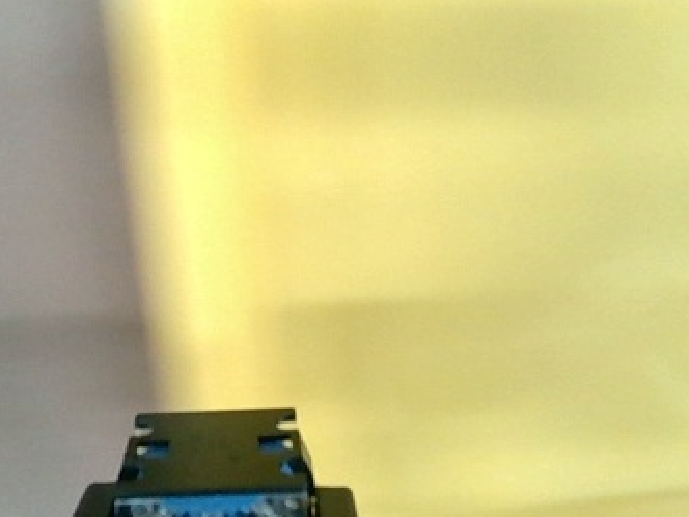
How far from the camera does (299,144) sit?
0.728 feet

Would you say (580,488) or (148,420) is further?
(580,488)

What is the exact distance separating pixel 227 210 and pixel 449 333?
82 mm

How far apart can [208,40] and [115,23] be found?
2.7cm

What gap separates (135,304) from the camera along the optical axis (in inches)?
9.24

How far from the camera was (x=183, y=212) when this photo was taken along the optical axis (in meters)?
0.196

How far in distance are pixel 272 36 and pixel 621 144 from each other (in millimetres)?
106

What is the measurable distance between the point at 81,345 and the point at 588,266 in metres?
0.156

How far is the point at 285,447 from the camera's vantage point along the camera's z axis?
147 mm

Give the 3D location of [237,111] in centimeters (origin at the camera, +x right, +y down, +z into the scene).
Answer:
(-2.9, -3.9, 21.3)

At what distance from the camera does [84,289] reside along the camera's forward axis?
23.0cm

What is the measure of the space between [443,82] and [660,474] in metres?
0.165

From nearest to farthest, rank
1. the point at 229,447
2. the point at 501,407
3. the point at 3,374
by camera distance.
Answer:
the point at 229,447
the point at 3,374
the point at 501,407

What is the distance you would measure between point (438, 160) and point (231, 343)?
0.259 feet

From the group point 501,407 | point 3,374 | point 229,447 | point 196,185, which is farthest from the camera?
point 501,407

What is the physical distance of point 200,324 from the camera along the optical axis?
0.209 metres

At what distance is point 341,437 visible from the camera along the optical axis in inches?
10.40

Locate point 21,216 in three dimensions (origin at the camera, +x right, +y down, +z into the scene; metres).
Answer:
(-0.091, -0.012, 0.219)

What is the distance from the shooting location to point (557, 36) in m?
0.222

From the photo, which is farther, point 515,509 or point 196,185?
point 515,509

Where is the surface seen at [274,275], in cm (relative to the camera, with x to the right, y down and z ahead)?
(-2.1, 0.5, 23.7)

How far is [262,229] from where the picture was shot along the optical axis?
230 mm
